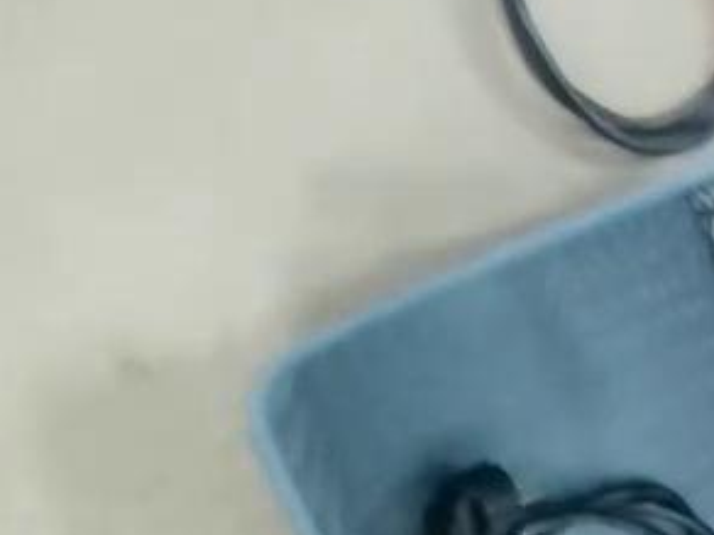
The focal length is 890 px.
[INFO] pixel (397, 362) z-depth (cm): 39.1
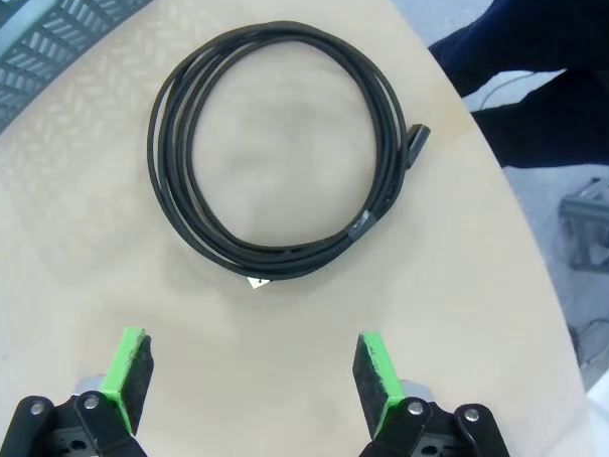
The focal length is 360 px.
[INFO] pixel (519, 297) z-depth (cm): 27.2
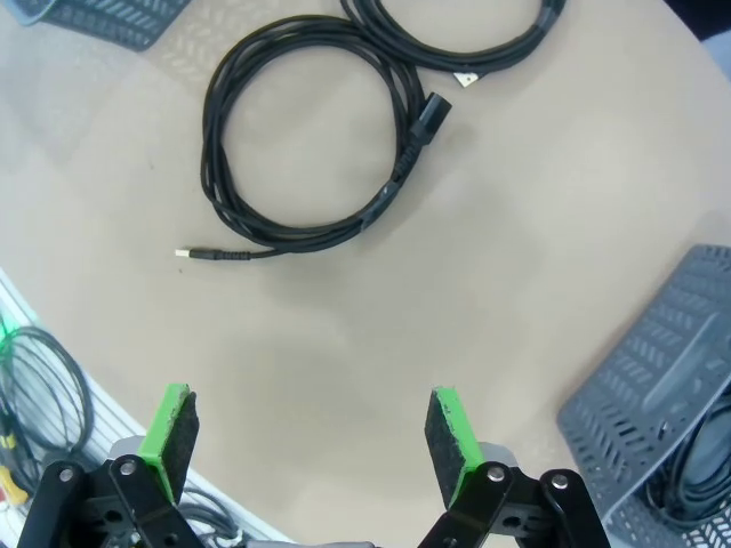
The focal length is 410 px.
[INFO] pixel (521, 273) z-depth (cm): 28.2
